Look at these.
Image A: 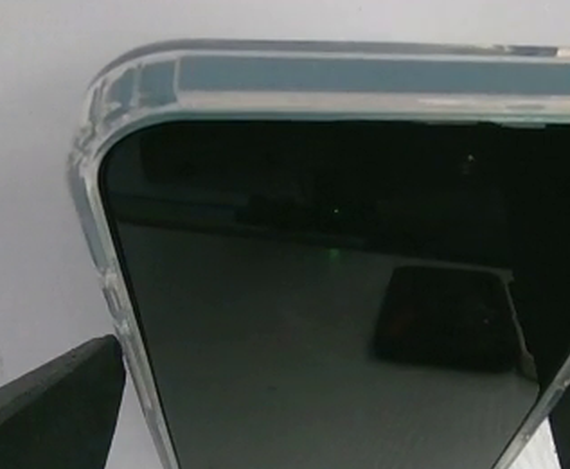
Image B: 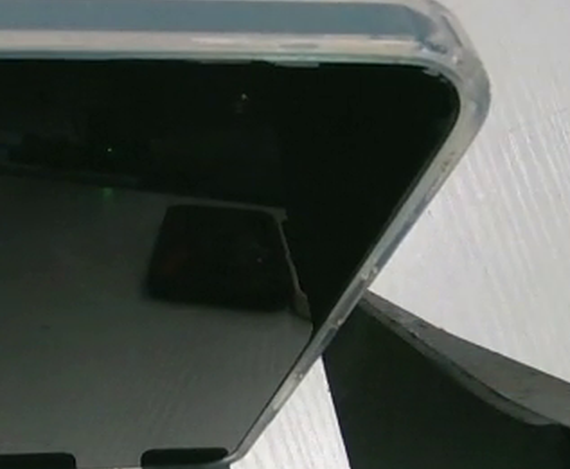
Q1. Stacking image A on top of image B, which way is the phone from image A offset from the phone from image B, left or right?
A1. right

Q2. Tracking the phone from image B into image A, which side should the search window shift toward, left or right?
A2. right

